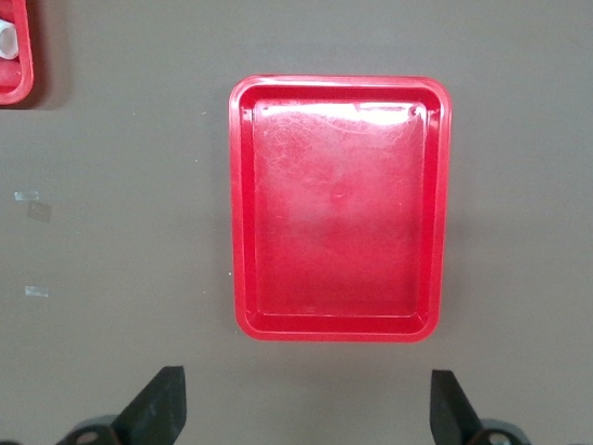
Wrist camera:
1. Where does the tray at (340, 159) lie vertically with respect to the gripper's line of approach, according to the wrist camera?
up: 102 mm
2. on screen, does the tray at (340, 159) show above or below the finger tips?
above
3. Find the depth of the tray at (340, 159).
about 532 mm
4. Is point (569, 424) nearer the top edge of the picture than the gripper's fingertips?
no
